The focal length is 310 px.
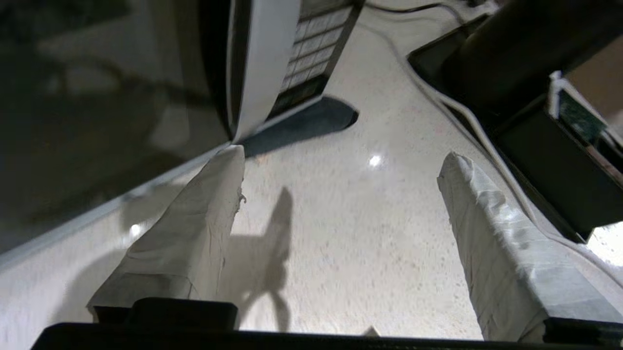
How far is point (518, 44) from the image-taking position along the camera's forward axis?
37.9 cm

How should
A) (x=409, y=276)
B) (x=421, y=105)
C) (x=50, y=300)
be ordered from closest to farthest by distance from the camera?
(x=50, y=300)
(x=409, y=276)
(x=421, y=105)

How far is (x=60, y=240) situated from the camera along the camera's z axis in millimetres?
261

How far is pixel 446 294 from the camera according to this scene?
0.34 m

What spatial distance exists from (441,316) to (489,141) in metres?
0.25

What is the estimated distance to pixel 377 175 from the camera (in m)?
0.37

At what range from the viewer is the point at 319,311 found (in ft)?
0.95

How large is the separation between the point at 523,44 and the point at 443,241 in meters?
0.26

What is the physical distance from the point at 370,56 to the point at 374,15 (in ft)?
0.30

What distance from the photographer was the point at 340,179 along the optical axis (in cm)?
35.4

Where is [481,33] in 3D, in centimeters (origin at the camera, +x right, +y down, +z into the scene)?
(23.5, -19.8, 42.9)

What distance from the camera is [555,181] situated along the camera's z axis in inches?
15.68

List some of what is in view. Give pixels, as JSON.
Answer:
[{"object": "cable", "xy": [438, 97]}, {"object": "handle", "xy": [263, 63]}]

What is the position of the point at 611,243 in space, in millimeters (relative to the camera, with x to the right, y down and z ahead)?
(421, 96, 433)

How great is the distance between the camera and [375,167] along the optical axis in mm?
373

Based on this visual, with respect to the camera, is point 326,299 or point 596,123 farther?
point 596,123

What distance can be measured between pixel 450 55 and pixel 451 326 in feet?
1.29

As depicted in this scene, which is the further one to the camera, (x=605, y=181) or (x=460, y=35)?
(x=460, y=35)
